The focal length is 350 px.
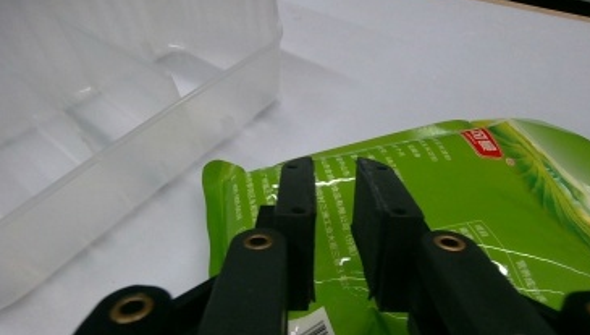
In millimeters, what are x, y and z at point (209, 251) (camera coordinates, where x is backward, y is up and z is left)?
(-180, -43, 44)

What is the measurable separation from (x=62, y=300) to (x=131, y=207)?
5.4 cm

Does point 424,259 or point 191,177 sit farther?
point 191,177

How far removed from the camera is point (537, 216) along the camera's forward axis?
0.15 meters

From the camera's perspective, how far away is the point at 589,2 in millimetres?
1293

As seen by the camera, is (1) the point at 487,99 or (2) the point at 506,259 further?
(1) the point at 487,99

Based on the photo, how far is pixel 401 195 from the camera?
8.3 centimetres

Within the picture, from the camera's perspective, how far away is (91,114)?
258mm

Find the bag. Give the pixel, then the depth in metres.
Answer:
[479,216], 0.154 metres

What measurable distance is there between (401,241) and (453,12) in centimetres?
34.4

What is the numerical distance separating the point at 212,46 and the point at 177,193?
0.14 meters

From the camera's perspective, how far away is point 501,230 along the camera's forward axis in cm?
14.9

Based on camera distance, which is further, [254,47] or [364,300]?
[254,47]

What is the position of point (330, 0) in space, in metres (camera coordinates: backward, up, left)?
(-0.366, 0.173, -0.037)

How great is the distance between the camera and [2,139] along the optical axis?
236 mm

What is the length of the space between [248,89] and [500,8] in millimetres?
287

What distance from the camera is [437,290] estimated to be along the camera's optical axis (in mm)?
62

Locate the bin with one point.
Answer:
(123,127)

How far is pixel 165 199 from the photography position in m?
0.20
